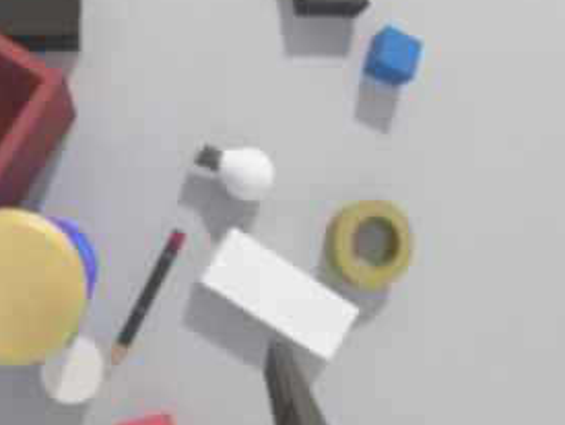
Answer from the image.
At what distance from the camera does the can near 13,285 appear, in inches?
The distance between the lens and the can near 13,285 is 6.6 in.

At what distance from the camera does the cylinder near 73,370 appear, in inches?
The distance between the lens and the cylinder near 73,370 is 10.6 in.

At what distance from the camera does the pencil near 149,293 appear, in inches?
The distance between the lens and the pencil near 149,293 is 11.9 in.

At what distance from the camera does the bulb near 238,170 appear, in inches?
The distance between the lens and the bulb near 238,170 is 11.8 in.

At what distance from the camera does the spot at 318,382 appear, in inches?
The distance between the lens and the spot at 318,382 is 13.3 in.

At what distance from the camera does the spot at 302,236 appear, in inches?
The distance between the lens and the spot at 302,236 is 13.2 in.

